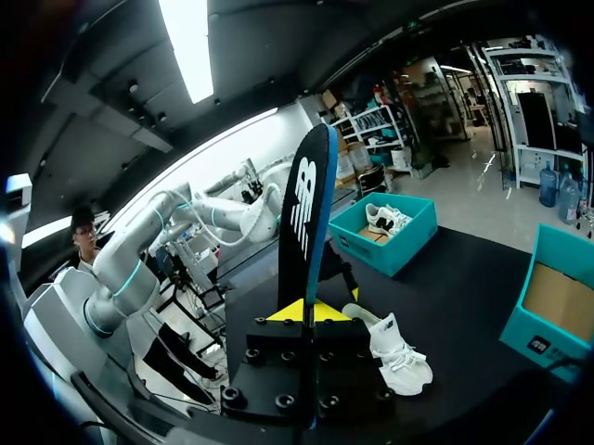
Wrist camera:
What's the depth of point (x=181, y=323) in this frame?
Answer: 244.5 cm
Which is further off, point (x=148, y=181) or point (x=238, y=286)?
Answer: point (x=148, y=181)
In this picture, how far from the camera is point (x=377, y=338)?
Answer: 35.4 cm
